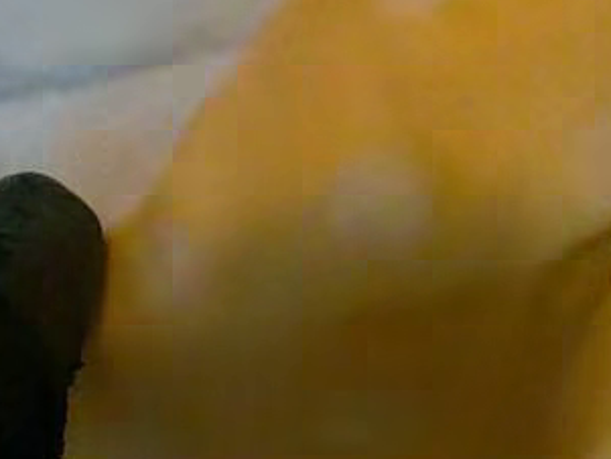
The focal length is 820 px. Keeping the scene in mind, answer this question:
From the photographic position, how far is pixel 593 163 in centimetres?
9.3

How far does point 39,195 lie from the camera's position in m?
0.091

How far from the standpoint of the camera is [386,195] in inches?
3.74

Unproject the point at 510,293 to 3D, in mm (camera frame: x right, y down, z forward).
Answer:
(24, 7, 98)

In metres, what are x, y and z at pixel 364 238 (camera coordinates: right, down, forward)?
(0.007, 0.001, 0.097)

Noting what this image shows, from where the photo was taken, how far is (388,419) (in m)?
0.106

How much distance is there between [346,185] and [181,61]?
2.8cm

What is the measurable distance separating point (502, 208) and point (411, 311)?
0.017 metres

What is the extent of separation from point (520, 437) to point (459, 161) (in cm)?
3.7

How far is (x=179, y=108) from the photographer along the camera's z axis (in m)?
0.101

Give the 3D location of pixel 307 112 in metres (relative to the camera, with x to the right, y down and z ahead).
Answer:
(0.000, -0.014, 0.096)

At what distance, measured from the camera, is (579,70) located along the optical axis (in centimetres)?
9.0

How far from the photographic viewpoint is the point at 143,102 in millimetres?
104

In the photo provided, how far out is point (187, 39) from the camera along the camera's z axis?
0.105 m

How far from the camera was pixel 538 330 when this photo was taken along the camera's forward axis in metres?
0.100

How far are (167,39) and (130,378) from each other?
0.044 metres

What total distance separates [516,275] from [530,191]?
0.010 meters
